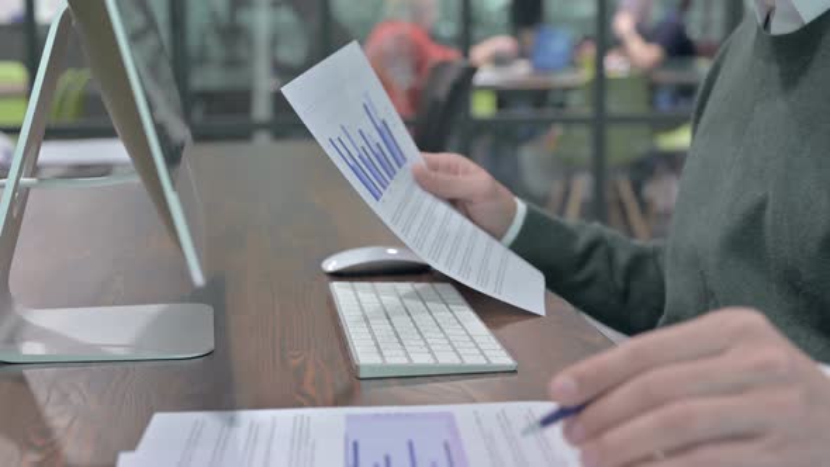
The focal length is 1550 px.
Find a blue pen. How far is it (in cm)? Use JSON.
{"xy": [553, 418], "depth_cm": 91.5}
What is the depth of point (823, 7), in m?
1.386
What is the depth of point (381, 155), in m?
1.356
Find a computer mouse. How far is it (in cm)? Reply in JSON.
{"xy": [374, 262], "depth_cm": 147.0}
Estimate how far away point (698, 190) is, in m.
1.545
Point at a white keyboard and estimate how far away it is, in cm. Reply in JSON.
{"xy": [415, 331], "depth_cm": 124.5}
